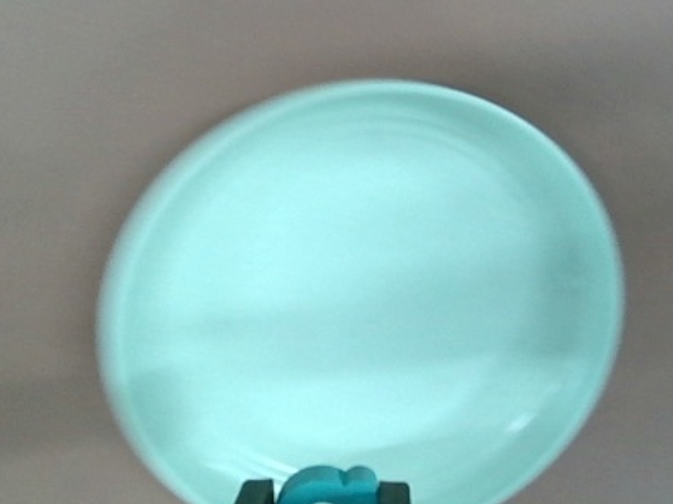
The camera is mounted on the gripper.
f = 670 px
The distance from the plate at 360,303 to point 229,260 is 5 centimetres.
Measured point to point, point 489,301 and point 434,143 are 7 centimetres apart.
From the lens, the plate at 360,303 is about 27 centimetres away.
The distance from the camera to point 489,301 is 28 centimetres.
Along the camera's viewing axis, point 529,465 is 29 centimetres out.
